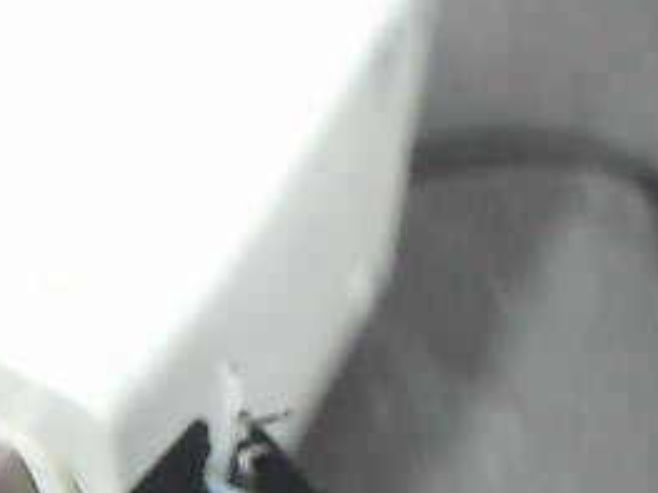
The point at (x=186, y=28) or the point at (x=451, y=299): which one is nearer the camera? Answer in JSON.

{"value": "point at (x=186, y=28)"}

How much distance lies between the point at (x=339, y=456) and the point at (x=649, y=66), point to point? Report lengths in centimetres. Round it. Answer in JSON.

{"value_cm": 30}

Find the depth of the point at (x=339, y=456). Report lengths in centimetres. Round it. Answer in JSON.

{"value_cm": 47}

